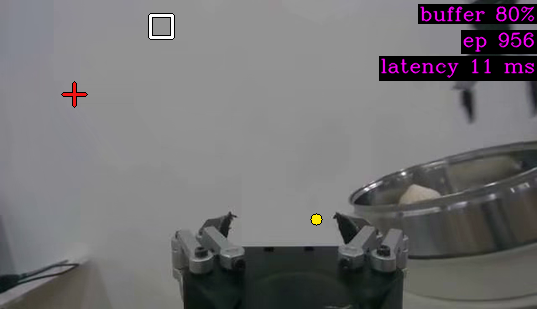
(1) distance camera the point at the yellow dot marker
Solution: 62.1 cm
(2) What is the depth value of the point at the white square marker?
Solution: 60.3 cm
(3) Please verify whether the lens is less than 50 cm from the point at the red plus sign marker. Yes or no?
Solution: no
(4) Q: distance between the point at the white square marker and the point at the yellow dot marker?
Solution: 54.7 cm
